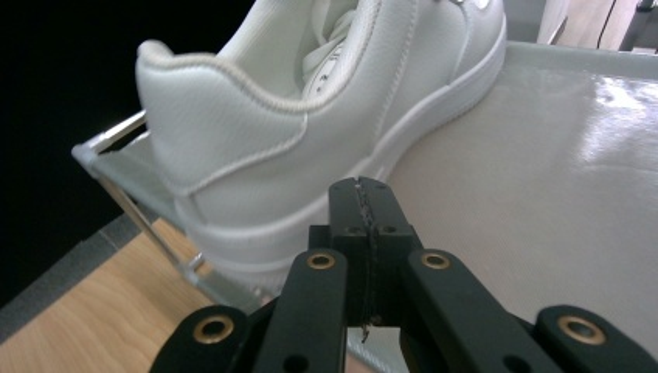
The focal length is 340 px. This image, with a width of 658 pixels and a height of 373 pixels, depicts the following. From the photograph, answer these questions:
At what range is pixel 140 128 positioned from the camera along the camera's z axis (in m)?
0.29

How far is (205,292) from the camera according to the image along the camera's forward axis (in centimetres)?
37.3

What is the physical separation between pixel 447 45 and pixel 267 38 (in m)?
0.09

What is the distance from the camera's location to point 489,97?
22.7cm

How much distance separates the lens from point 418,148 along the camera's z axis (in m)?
0.21

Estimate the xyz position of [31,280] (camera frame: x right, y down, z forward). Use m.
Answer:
(-0.940, 0.300, 1.063)

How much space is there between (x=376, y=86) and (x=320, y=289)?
0.09 m

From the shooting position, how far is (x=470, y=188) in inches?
7.17

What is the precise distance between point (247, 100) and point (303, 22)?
9.0 centimetres

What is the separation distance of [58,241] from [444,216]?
4.331 feet

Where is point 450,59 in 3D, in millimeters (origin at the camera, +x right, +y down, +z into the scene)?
(65, -67, 179)

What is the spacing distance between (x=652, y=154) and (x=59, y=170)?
1.25m

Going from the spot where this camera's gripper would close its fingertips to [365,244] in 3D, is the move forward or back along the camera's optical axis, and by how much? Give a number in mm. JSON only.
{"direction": "back", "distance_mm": 33}

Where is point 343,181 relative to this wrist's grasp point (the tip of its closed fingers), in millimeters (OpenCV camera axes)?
(-3, -8, 9)

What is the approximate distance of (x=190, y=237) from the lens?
14.3 centimetres

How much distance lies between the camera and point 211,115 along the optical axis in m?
0.10

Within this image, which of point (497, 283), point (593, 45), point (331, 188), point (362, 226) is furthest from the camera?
point (593, 45)

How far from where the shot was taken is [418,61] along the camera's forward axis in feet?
0.50

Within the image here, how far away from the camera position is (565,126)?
197mm

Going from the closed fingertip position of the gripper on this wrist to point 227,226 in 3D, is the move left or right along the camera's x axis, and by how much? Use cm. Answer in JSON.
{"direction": "left", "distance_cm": 4.5}

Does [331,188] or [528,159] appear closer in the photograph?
[331,188]

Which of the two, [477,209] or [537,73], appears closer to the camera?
[477,209]

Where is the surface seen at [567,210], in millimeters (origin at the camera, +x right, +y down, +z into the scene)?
(116, 12, 162)

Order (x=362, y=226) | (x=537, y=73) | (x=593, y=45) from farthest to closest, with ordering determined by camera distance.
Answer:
(x=593, y=45) → (x=537, y=73) → (x=362, y=226)

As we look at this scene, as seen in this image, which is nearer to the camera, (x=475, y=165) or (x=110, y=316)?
(x=475, y=165)

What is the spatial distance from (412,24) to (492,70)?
0.379 ft

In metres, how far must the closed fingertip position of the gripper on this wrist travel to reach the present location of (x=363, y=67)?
0.05
